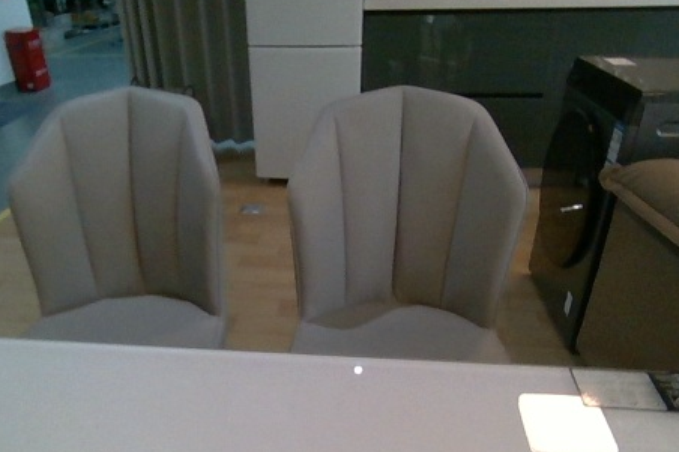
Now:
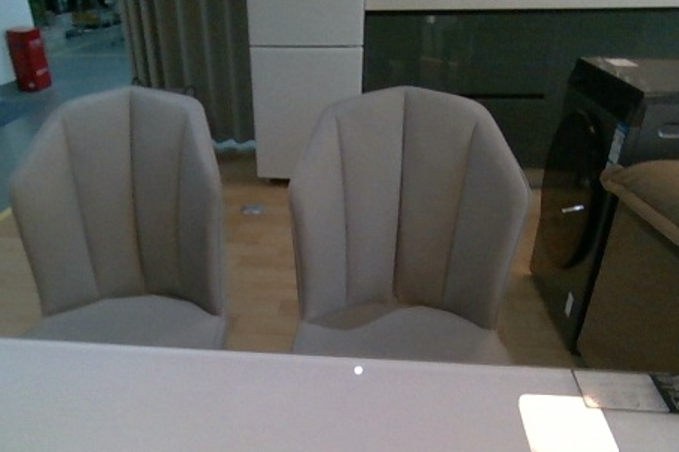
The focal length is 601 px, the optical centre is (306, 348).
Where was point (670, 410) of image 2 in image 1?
[668, 408]
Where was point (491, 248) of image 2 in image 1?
[490, 247]
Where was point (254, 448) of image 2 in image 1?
[253, 447]
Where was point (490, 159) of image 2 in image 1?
[488, 159]
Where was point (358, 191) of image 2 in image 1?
[356, 191]
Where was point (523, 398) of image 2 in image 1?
[522, 397]
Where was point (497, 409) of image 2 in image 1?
[497, 408]
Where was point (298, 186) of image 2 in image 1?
[296, 186]
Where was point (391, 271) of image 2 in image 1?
[390, 270]
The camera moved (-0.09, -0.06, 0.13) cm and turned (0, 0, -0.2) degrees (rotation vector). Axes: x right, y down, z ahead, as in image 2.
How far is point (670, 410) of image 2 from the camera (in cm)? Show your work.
Match in image 1: (668, 408)
Lens distortion: small
Without the rotation = (668, 408) rotated by (0, 0, 0.2) degrees = (668, 409)
Parallax in x = 668 - 670 = -2 px, too small to triangulate
Estimated depth ≈ 67.2 cm
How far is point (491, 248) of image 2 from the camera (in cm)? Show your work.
Match in image 1: (490, 247)
Lens distortion: small
Without the rotation = (490, 247) rotated by (0, 0, 0.2) degrees = (490, 248)
Parallax in x = 490 - 491 = -1 px, too small to triangulate
Estimated depth ≈ 118.5 cm
